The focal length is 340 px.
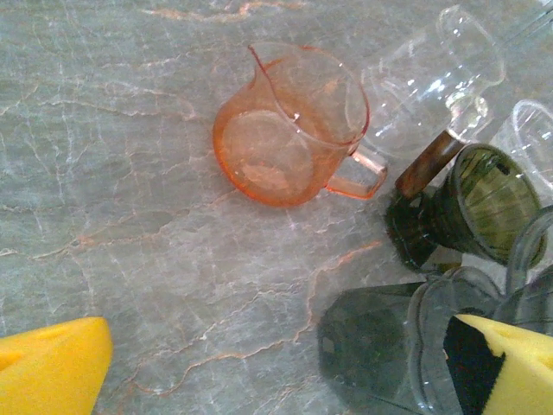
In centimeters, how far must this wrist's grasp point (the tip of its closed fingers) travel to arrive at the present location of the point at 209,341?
14.7

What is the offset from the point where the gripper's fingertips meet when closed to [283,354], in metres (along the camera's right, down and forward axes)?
(0.007, 0.070, 0.148)

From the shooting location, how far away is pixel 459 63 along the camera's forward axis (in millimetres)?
332

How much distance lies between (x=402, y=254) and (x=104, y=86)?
28.8cm

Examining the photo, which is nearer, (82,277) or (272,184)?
(82,277)

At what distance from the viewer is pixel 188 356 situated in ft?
0.709

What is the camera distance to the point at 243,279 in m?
0.247

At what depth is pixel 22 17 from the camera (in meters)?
0.240

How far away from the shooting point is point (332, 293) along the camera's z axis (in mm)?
273

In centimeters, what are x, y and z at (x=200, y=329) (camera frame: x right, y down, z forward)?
(-4.7, 8.0, 22.4)

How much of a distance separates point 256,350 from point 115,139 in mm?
178

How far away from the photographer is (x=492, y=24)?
557 mm

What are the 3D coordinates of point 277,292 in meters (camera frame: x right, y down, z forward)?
(0.004, 0.063, 0.254)

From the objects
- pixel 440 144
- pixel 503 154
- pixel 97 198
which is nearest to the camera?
pixel 97 198

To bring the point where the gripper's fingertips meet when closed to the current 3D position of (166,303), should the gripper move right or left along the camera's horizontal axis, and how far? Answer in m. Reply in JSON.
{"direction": "left", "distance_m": 0.070}

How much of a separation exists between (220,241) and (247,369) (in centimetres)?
8.9

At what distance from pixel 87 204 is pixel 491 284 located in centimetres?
25.8

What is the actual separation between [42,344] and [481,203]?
0.346m

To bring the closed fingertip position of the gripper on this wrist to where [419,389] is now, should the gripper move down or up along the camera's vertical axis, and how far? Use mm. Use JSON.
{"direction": "down", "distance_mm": 55}

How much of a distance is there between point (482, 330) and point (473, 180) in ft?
0.900

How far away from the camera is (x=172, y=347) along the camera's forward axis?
0.214m

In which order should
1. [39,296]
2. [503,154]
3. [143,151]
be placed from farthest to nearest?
1. [503,154]
2. [143,151]
3. [39,296]

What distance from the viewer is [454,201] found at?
0.250 m

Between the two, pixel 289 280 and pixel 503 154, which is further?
pixel 503 154

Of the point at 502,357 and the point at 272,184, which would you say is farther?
the point at 272,184

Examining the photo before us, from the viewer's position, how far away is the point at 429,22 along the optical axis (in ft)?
1.561

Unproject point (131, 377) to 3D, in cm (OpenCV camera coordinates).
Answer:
(-8.3, 10.0, 20.0)
